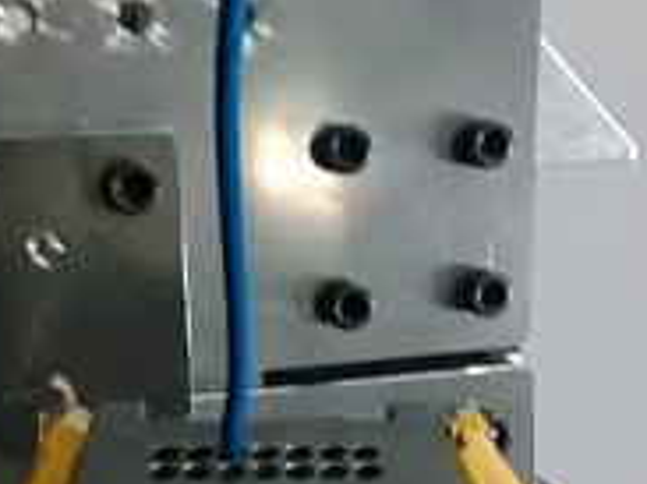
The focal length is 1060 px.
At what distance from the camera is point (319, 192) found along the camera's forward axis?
208 mm

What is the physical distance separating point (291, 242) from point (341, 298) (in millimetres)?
15

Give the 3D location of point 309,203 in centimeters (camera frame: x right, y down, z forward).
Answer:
(-0.3, -0.8, 20.8)

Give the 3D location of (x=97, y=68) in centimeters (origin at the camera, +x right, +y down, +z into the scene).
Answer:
(-4.1, -3.1, 19.2)

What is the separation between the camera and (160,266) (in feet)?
0.64

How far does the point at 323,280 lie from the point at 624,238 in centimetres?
9.6

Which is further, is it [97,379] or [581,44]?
[581,44]

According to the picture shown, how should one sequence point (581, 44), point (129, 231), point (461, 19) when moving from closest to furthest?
point (129, 231) < point (461, 19) < point (581, 44)

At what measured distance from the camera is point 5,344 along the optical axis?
0.19 metres

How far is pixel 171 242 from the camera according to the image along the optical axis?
19.5cm

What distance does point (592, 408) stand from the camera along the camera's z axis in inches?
10.98

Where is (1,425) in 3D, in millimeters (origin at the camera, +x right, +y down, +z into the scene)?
(-59, 34, 190)

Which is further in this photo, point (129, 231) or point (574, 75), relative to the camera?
point (574, 75)

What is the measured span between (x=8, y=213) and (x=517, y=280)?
0.10 m

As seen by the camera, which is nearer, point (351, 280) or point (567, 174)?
point (351, 280)

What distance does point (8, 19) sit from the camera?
186mm

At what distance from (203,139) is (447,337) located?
2.57 inches

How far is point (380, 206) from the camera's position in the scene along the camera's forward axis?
8.37 inches

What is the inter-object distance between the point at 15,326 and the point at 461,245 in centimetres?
9.0

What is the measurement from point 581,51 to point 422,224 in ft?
0.23

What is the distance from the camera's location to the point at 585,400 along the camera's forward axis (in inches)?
10.94

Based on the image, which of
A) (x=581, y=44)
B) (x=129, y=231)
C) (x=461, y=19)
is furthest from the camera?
(x=581, y=44)

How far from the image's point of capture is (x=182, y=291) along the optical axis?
19.7cm
